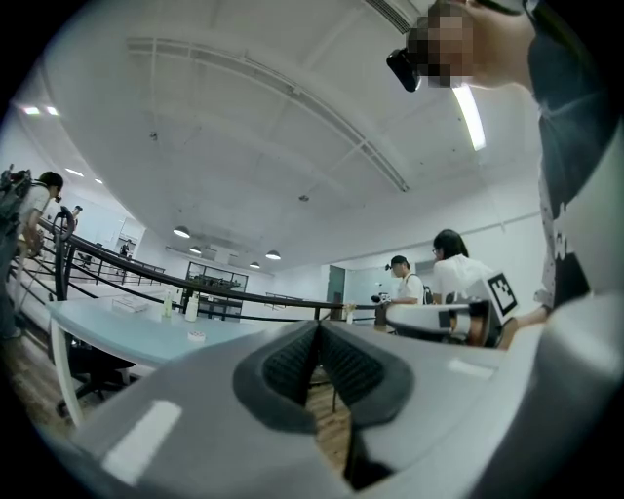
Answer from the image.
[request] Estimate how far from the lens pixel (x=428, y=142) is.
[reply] Maybe 1.78 metres.
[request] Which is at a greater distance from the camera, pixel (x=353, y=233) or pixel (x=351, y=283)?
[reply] Pixel (x=351, y=283) is the more distant one.
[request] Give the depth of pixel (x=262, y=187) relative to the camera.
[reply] That's 3.56 metres.
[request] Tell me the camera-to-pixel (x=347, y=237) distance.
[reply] I'd estimate 4.12 metres.
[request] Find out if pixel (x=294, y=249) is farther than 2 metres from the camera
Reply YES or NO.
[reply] YES
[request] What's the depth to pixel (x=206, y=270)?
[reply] Approximately 5.73 metres.
